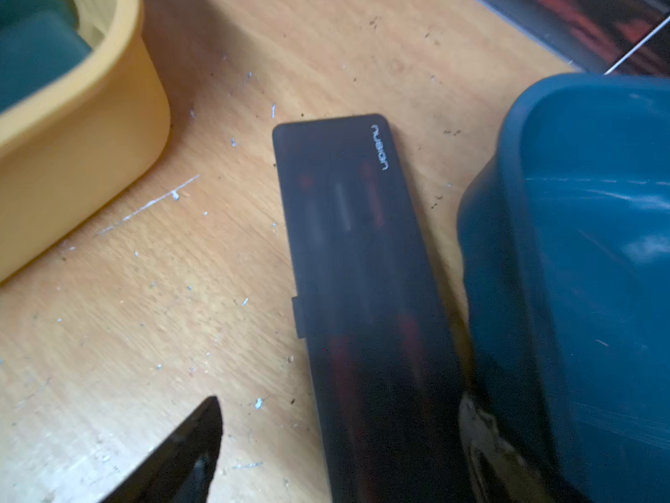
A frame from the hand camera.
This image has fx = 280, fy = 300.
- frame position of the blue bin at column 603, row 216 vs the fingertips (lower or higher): Higher.
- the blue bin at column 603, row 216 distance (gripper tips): 20.6 centimeters.
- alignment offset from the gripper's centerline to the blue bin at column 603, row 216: Right: 17.1 centimeters, then up: 2.3 centimeters.
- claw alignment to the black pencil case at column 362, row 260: Right: 1.0 centimeters, then up: 1.8 centimeters.
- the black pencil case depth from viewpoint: 14.5 centimeters.
